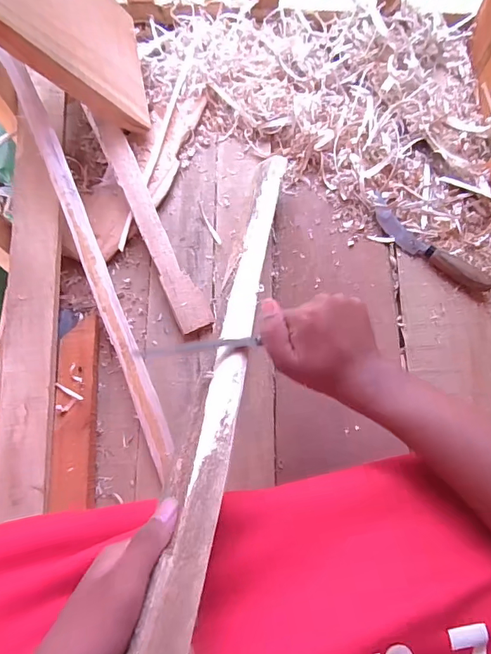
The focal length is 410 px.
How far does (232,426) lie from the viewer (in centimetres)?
32.4

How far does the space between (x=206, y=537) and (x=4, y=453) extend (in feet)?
1.105

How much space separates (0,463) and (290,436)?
346 mm

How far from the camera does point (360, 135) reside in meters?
0.636

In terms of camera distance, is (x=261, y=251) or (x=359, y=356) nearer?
(x=359, y=356)

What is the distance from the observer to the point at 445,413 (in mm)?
343

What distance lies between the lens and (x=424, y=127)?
2.082 ft

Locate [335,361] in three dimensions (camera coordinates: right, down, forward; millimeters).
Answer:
(78, 31, 353)

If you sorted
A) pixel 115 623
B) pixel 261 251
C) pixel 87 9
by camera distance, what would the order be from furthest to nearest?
pixel 87 9 → pixel 261 251 → pixel 115 623

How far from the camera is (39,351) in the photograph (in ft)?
1.724

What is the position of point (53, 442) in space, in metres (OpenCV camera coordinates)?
(-0.233, 0.142, 0.507)

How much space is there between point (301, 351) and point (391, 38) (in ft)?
1.979

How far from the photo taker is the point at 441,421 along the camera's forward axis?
0.339m

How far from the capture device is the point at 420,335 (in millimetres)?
566

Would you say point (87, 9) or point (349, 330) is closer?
point (349, 330)

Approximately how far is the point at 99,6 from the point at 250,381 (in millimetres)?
567

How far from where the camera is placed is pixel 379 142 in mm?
622

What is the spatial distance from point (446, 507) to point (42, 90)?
29.29 inches

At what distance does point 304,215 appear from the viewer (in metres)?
0.636

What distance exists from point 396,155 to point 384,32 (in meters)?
0.213

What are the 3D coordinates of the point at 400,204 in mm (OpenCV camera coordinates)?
(230, -179, 612)

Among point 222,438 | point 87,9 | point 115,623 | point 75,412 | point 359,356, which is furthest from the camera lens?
point 87,9

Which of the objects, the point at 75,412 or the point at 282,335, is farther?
the point at 75,412
